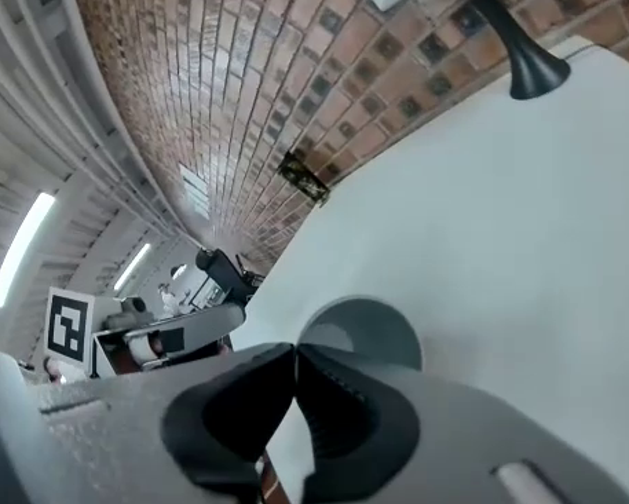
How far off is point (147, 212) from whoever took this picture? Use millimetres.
3099
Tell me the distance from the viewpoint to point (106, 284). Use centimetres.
340.3
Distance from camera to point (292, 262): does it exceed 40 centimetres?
Yes.
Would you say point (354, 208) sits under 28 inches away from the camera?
Yes.
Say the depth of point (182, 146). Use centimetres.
106.3
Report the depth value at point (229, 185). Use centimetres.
120.7
